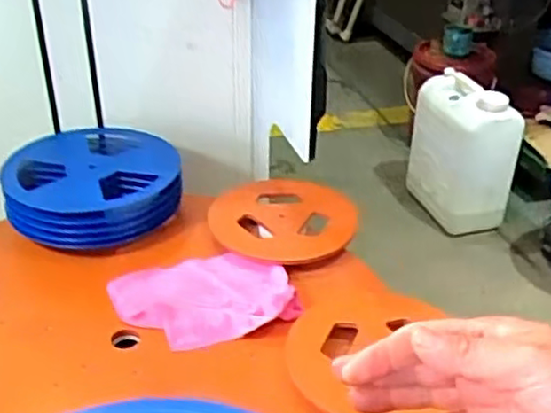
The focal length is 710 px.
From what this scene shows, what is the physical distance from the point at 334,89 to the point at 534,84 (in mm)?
785

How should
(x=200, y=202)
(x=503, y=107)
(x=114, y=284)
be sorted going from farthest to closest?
(x=503, y=107) > (x=200, y=202) > (x=114, y=284)

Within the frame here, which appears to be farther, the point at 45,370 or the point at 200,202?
the point at 200,202

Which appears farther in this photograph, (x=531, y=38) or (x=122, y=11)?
(x=531, y=38)

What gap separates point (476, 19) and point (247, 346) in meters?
1.794

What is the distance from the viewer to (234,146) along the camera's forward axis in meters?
1.564

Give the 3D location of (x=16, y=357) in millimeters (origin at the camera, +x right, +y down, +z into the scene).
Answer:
(-377, 220, 1026)

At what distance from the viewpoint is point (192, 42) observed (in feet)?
4.777

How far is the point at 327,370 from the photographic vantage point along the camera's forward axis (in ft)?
3.302

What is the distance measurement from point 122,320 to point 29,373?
0.156m

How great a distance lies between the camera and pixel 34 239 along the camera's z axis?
1.219 meters

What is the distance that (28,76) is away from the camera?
55.52 inches

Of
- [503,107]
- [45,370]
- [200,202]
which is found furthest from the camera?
[503,107]

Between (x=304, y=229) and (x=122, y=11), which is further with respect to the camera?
(x=122, y=11)

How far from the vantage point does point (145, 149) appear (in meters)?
1.358

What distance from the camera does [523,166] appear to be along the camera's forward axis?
83.38 inches

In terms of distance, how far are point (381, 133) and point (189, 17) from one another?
1.198 m

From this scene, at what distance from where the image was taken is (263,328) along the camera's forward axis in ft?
3.476

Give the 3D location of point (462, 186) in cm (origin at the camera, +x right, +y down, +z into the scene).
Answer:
(53.2, -5.7, 200.3)

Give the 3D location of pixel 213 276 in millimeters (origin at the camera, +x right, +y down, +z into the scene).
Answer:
(-104, 118, 1183)

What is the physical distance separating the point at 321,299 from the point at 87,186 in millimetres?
459

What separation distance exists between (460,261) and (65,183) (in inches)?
45.11

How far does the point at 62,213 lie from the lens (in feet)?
3.879
